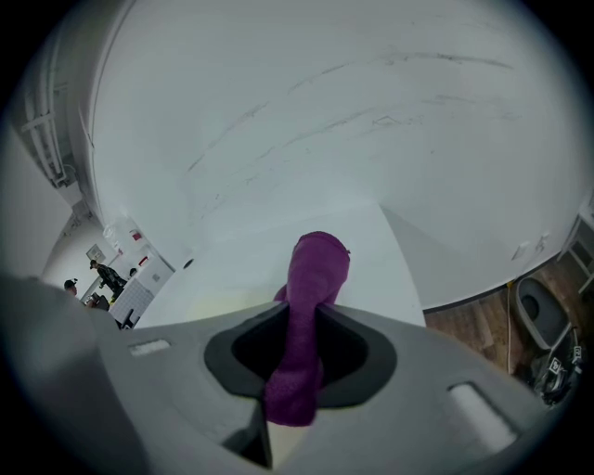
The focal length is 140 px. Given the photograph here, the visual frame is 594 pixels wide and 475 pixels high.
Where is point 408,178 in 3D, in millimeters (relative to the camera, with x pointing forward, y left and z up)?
(266, -258, 132)

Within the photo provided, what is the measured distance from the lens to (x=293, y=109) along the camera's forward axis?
0.24 meters

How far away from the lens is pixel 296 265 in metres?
0.12

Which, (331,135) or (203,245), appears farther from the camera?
(203,245)

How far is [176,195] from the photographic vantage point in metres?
0.47

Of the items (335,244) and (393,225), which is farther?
(393,225)

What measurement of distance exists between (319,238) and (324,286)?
41mm

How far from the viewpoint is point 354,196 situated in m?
0.33

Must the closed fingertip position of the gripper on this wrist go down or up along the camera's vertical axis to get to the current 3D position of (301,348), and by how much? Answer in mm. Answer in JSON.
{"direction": "down", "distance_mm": 30}

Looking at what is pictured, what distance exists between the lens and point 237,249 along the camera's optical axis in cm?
44.7

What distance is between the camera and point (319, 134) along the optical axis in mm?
263

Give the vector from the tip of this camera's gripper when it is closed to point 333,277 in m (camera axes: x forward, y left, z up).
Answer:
(0.010, -0.037, 0.016)

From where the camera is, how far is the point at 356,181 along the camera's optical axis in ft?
1.00

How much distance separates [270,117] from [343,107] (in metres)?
0.16

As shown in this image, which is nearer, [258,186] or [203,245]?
[258,186]

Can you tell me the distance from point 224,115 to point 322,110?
0.24m

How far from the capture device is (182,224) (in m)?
0.57

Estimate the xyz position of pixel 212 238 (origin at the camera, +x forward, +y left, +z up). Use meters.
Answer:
(0.569, 0.384, -0.017)

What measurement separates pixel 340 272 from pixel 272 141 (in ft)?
1.05

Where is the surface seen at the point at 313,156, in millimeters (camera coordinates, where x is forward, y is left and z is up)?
(296, -34, 180)

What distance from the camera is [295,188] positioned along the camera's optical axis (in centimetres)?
35.4

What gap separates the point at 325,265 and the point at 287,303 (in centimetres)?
4.3

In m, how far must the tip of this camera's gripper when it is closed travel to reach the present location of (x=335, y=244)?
0.06

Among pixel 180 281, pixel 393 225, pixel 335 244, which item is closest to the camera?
pixel 335 244

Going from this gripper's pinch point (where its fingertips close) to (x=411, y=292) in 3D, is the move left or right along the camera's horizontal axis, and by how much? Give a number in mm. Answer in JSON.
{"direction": "right", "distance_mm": 153}

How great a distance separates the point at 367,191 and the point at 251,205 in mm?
329

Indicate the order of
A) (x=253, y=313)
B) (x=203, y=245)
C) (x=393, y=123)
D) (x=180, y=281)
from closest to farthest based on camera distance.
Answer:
(x=253, y=313) → (x=393, y=123) → (x=180, y=281) → (x=203, y=245)
